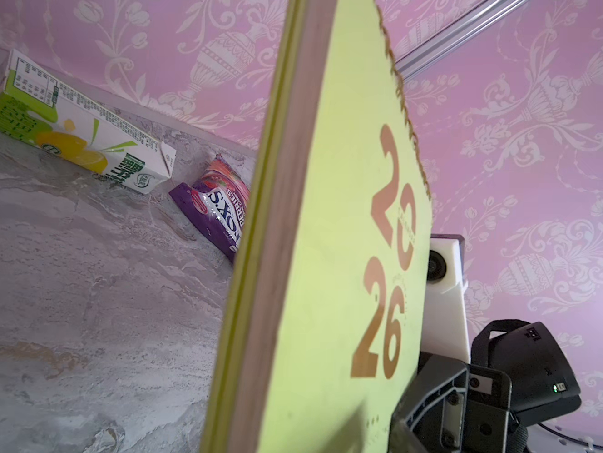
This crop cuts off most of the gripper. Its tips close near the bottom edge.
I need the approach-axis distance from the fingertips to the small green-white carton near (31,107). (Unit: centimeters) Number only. 19.2
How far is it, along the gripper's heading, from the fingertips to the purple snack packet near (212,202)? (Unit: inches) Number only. 12.6
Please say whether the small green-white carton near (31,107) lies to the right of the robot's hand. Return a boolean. false
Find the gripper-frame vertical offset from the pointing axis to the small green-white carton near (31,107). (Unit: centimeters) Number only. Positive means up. 8.5
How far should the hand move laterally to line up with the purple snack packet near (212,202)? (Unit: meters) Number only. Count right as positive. -0.132
